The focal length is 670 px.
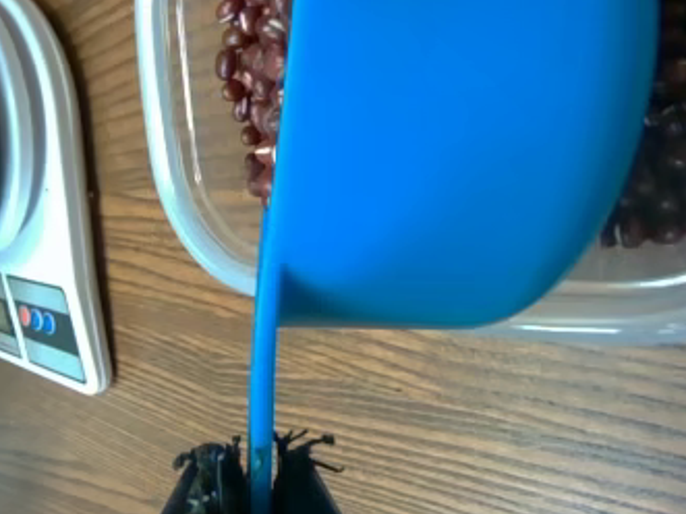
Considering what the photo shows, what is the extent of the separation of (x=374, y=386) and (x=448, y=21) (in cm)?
17.4

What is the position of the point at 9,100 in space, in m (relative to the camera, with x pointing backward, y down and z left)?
(-0.300, -0.074, 0.158)

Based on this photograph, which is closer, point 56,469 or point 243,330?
point 243,330

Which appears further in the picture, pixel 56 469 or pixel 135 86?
pixel 56 469

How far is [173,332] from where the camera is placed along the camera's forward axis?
1.036 ft

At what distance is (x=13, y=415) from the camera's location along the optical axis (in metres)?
0.448

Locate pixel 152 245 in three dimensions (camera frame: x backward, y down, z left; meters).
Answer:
(-0.313, -0.005, 0.091)

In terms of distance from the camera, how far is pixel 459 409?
226mm

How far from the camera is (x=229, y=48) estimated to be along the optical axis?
0.615 ft

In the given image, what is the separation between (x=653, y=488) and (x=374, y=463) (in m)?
0.095

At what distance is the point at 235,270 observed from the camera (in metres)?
0.174

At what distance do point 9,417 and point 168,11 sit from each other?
37.7 cm

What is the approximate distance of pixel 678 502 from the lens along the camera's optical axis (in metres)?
0.190

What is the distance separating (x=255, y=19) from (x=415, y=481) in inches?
6.45

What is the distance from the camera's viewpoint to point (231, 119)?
19.3 centimetres

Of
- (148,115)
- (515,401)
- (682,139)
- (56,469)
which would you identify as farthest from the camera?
(56,469)

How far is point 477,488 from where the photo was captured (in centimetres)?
22.7

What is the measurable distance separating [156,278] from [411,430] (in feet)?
0.478

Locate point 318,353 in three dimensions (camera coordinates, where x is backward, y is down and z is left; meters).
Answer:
(-0.260, 0.037, 0.010)

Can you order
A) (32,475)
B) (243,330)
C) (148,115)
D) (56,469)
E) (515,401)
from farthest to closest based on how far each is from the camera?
(32,475), (56,469), (243,330), (515,401), (148,115)

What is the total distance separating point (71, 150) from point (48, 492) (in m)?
0.246

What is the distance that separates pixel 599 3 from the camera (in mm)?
93
